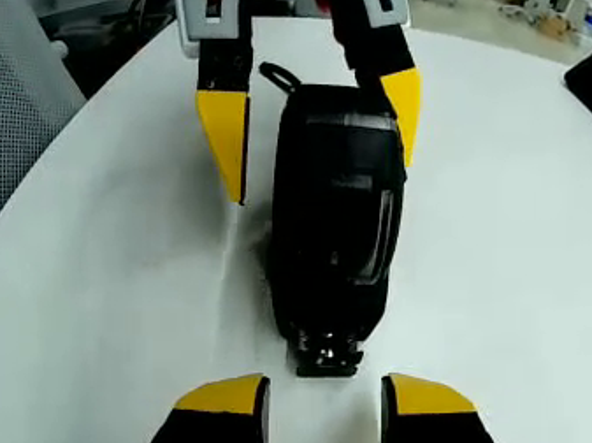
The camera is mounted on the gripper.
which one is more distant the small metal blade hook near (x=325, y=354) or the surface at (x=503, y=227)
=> The surface at (x=503, y=227)
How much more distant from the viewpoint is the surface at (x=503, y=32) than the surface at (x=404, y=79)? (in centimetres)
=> Approx. 243.3 cm
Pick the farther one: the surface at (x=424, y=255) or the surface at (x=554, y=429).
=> The surface at (x=424, y=255)
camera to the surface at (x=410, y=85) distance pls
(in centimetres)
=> Approx. 15.4 cm
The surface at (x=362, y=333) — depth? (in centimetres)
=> Approx. 13.7 cm
